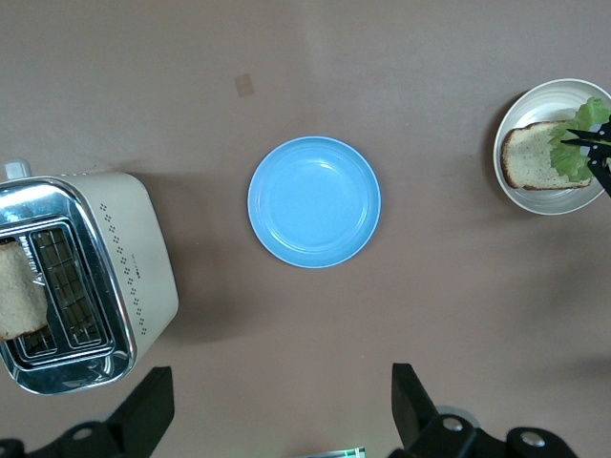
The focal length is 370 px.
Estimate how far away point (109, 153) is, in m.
0.553
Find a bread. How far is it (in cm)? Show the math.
Pixel: (527, 167)
Opposite edges: (546, 121), (546, 189)
Size in the image = 189 − 121 = 68 px
Physical size ≈ 10.1 cm
Depth = focal length × physical size / size in the image = 370 × 10.1 / 68 = 55.0 cm
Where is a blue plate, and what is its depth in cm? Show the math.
Pixel: (315, 199)
Opposite edges: (247, 202), (380, 202)
Size in the image = 380 − 247 = 133 px
Physical size ≈ 19.9 cm
Depth = focal length × physical size / size in the image = 370 × 19.9 / 133 = 55.4 cm
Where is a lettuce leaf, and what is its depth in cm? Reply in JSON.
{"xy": [567, 159], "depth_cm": 49.0}
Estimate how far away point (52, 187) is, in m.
0.384
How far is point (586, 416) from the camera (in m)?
0.665
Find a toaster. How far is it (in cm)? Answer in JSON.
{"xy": [88, 233], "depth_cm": 39.5}
